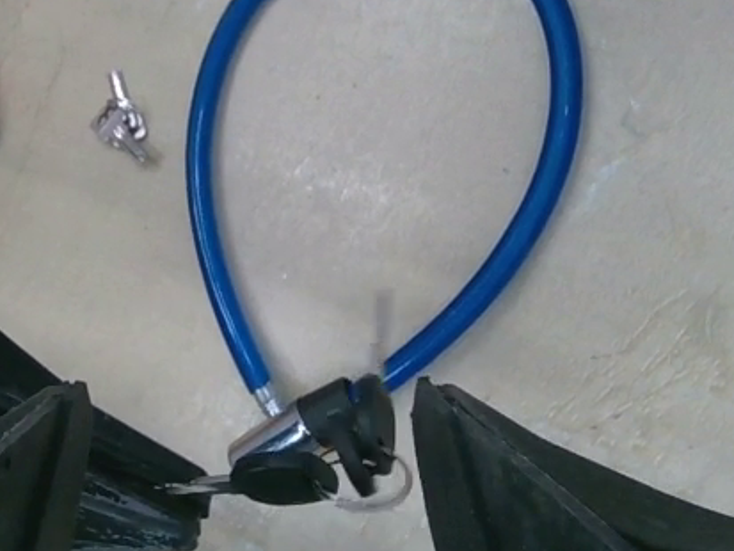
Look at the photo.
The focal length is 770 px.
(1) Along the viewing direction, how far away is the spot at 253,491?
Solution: 180 mm
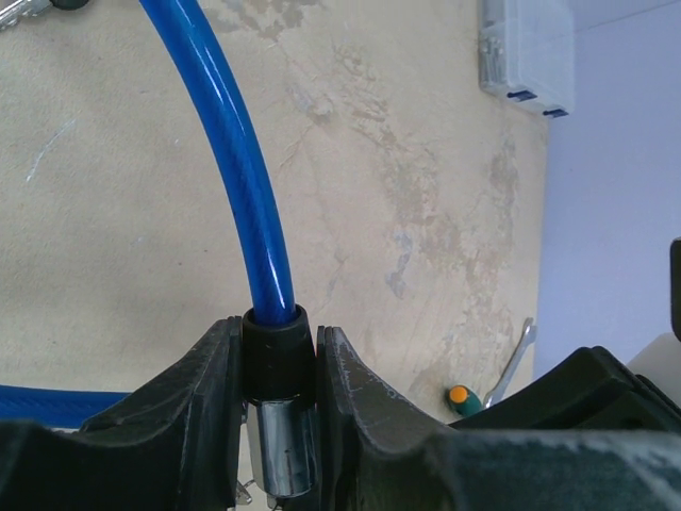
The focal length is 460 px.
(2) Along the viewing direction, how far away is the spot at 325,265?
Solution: 333 mm
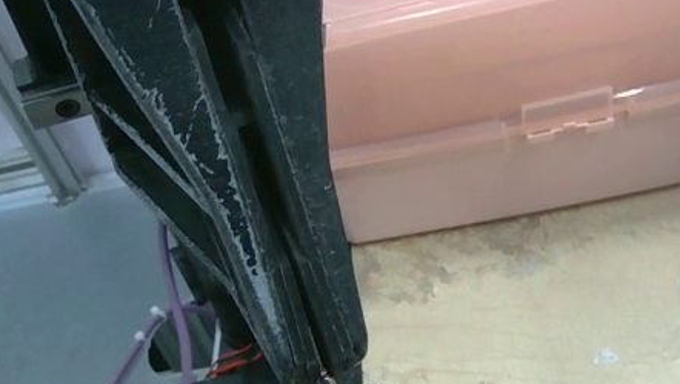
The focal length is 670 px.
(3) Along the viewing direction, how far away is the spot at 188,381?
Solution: 528 mm
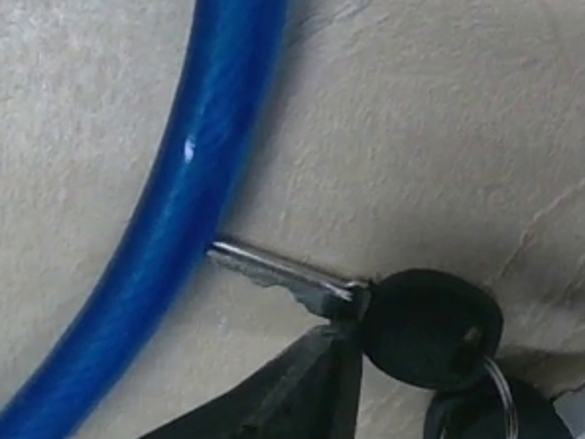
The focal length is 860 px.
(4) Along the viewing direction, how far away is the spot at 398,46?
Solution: 129 mm
